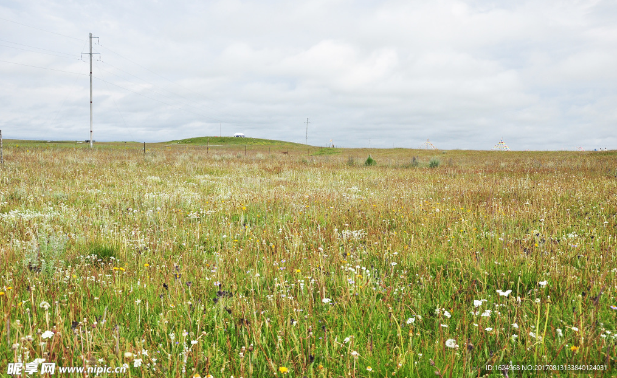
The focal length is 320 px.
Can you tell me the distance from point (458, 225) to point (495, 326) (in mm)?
3513

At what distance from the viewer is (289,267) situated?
149 inches

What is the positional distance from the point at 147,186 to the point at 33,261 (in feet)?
23.7

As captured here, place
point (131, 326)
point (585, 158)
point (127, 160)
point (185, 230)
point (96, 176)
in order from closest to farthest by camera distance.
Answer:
point (131, 326)
point (185, 230)
point (96, 176)
point (127, 160)
point (585, 158)

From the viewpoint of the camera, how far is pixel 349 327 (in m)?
2.49

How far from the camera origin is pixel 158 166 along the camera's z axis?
1718 cm

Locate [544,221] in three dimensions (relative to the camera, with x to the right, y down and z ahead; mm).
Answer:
(4177, 575, 5722)

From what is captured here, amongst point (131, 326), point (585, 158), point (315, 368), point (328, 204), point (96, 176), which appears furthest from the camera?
point (585, 158)

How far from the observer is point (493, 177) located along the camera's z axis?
48.0ft

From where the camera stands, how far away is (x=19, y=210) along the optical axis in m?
6.88

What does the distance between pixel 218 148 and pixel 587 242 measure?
63.6m

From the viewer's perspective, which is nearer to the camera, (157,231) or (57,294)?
(57,294)

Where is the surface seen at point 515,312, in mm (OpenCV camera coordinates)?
(1595, 955, 2500)

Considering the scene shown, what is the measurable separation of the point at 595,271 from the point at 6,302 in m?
5.57

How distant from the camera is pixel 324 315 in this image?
107 inches

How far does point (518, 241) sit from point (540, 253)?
750 millimetres

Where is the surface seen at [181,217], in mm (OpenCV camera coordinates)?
(-2551, 581, 6514)

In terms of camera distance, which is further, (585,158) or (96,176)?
(585,158)

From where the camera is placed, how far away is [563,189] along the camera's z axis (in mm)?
9126

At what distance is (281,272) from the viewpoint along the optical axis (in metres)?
3.56

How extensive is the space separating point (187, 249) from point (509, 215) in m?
5.88

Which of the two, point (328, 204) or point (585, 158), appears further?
point (585, 158)

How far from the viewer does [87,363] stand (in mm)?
2032
